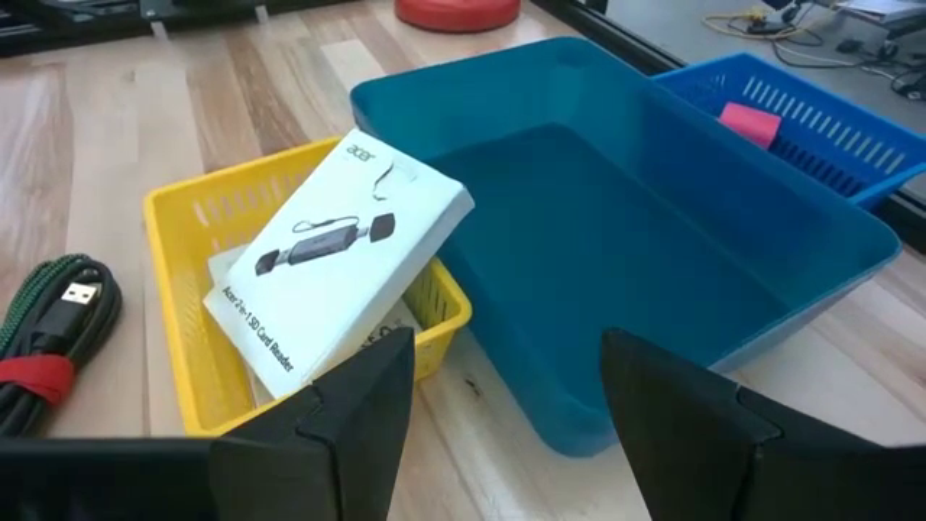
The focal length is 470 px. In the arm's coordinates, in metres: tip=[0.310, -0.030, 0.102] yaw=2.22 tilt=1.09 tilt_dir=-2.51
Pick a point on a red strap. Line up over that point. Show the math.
Red strap: at (39, 374)
Where the gripper would land: (481, 502)
Gap right in the image ≈ -0.203 m
Gap up in the image ≈ 0.047 m
Image right, in the arm's axes = (cos(yaw), sin(yaw)) = (cos(2.22), sin(2.22)) = (-0.605, 0.797)
Image up, in the arm's axes = (-sin(yaw), cos(yaw)) = (-0.797, -0.605)
Move = gap right × image right + gap up × image up = -0.203 × (-0.605, 0.797) + 0.047 × (-0.797, -0.605) = (0.085, -0.190) m
Goal = tip + move = (0.310, -0.030) + (0.085, -0.190) = (0.395, -0.220) m
Distance to move = √(0.085² + (-0.190)²) = 0.208 m
Lined up before the move (within 0.02 m)? 0.208 ≥ 0.02, so no
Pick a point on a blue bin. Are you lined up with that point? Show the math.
Blue bin: at (644, 229)
Where the gripper would land: (481, 502)
Gap right in the image ≈ 0.113 m
Gap up in the image ≈ 0.169 m
Image right, in the arm's axes = (cos(yaw), sin(yaw)) = (cos(2.22), sin(2.22)) = (-0.605, 0.797)
Image up, in the arm's axes = (-sin(yaw), cos(yaw)) = (-0.797, -0.605)
Move = gap right × image right + gap up × image up = 0.113 × (-0.605, 0.797) + 0.169 × (-0.797, -0.605) = (-0.203, -0.012) m
Goal = tip + move = (0.310, -0.030) + (-0.203, -0.012) = (0.107, -0.042) m
Distance to move = √((-0.203)² + (-0.012)²) = 0.203 m
Lined up (within 0.02 m)? 0.203 ≥ 0.02, so no
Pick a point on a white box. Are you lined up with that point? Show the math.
White box: at (329, 265)
Where the gripper would land: (481, 502)
Gap right in the image ≈ -0.070 m
Gap up in the image ≈ 0.083 m
Image right, in the arm's axes = (cos(yaw), sin(yaw)) = (cos(2.22), sin(2.22)) = (-0.605, 0.797)
Image up, in the arm's axes = (-sin(yaw), cos(yaw)) = (-0.797, -0.605)
Move = gap right × image right + gap up × image up = -0.070 × (-0.605, 0.797) + 0.083 × (-0.797, -0.605) = (-0.024, -0.106) m
Goal = tip + move = (0.310, -0.030) + (-0.024, -0.106) = (0.286, -0.136) m
Distance to move = √((-0.024)² + (-0.106)²) = 0.109 m
Lined up (within 0.02 m)? 0.109 ≥ 0.02, so no
